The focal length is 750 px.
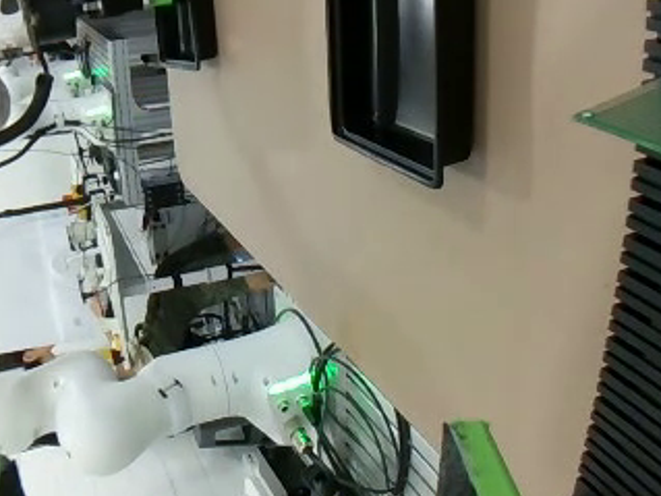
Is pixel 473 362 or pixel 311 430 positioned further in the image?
pixel 311 430

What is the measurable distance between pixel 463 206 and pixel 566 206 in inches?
3.72

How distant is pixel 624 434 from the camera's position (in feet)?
1.020

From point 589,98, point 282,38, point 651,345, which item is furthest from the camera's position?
point 282,38

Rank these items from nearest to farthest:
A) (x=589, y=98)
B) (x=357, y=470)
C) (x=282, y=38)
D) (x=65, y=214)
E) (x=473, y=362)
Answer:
(x=589, y=98) → (x=473, y=362) → (x=282, y=38) → (x=357, y=470) → (x=65, y=214)

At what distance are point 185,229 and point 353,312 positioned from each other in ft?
8.835

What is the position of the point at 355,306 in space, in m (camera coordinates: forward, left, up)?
(0.611, -0.021, -0.047)

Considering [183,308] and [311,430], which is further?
[183,308]

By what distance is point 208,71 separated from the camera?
2.845 feet

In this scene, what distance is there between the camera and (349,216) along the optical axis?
0.591 m

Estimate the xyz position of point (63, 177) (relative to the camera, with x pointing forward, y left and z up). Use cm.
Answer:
(317.7, 118.3, 31.7)

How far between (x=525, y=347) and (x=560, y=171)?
0.106 m

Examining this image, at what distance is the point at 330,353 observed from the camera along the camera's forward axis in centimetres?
103.4

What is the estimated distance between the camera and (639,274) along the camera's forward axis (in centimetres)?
29.3

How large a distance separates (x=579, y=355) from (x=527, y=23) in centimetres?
16.7

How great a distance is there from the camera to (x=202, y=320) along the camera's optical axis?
350.0 cm

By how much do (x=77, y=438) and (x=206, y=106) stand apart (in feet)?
1.522

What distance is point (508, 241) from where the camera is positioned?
0.404 m

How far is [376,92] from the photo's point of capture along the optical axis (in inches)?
19.74

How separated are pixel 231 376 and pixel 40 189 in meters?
2.436

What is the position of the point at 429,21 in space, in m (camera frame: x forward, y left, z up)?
(0.430, -0.060, 0.134)

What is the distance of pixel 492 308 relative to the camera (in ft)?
1.414

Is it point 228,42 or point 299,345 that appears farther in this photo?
point 299,345
